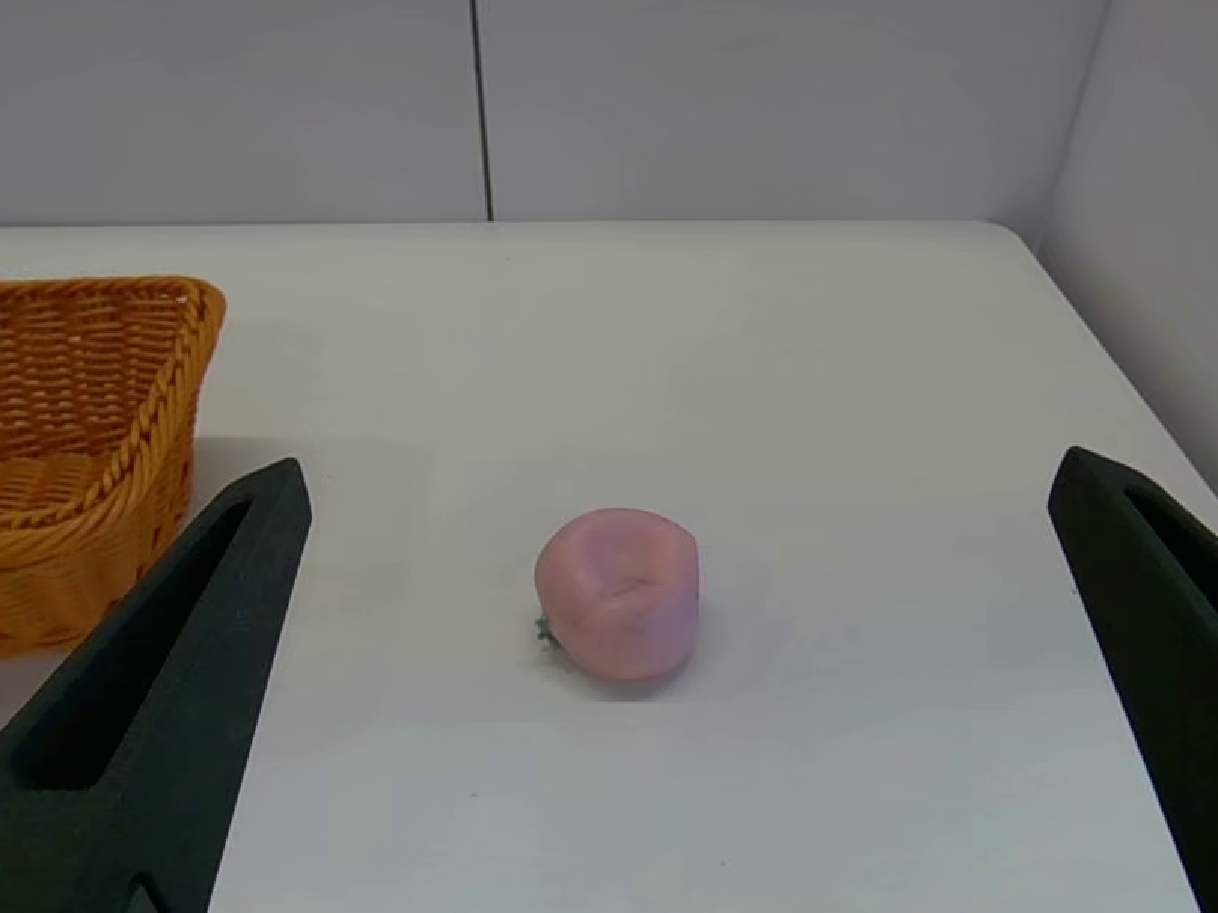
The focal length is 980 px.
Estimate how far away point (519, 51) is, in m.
0.637
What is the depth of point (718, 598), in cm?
40.3
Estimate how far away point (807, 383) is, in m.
0.529
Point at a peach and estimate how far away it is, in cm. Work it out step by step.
Position in the image: (617, 570)
Opposite edges: (616, 508), (616, 680)
Size in pixels = 680 - 508 = 172 px
Actual size: about 6.3 cm
Distance = focal length * actual size / size in pixels = 980 * 6.3 / 172 = 35.9 cm
